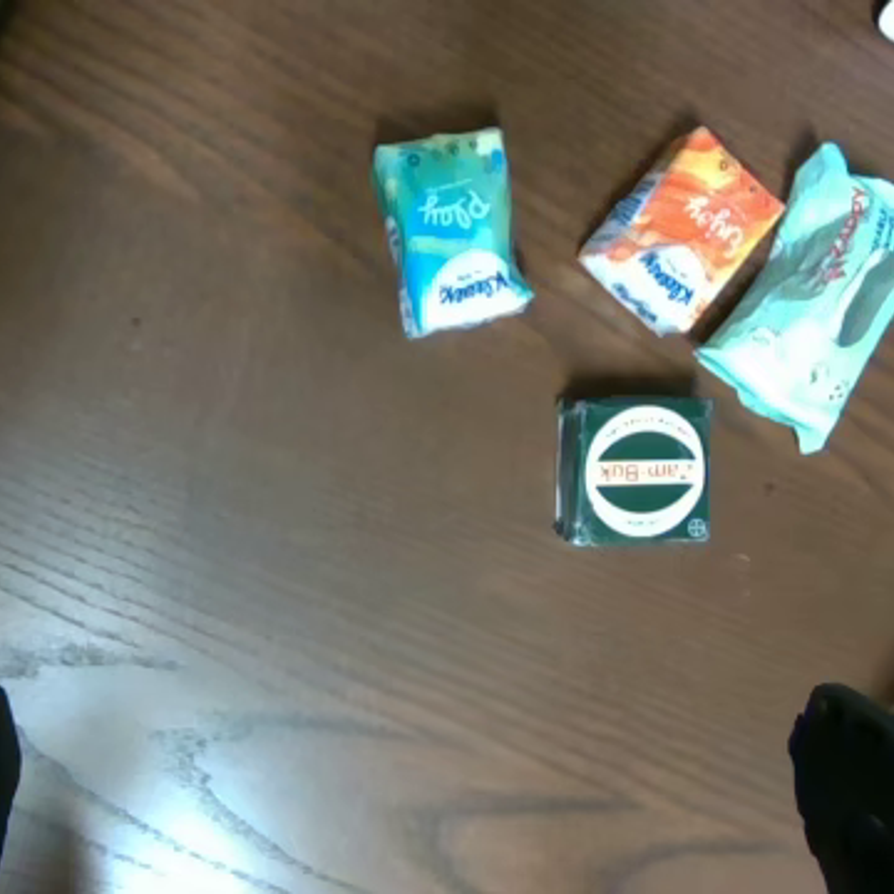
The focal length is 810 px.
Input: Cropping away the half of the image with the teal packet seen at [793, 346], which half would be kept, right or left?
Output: left
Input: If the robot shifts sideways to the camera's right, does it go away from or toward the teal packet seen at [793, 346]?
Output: toward
